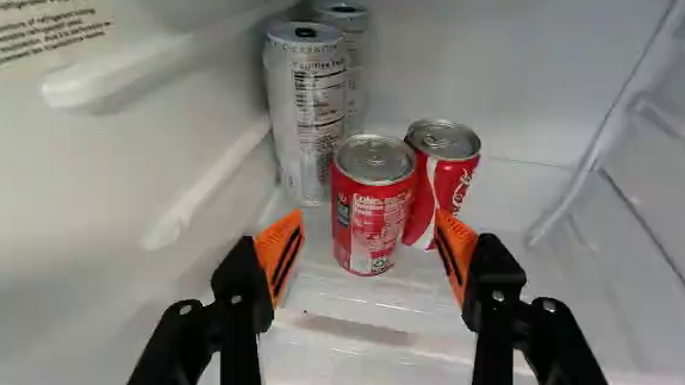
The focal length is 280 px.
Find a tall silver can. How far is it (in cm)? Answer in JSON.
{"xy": [305, 55], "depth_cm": 19.9}
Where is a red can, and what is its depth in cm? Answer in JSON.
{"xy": [372, 166], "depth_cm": 18.6}
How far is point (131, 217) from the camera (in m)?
0.141
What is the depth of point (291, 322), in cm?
19.6
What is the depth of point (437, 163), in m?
0.199
